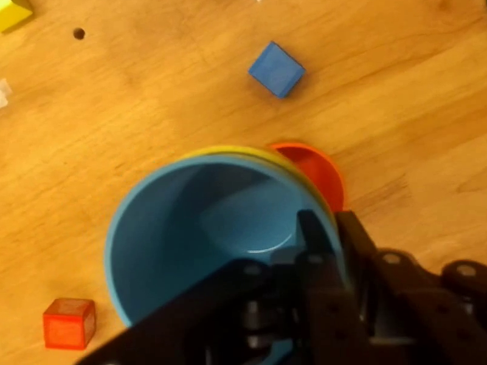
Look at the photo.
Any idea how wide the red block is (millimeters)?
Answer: ~45 mm
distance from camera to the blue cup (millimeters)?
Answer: ~203 mm
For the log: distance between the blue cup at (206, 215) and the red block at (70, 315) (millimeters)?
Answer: ~260 mm
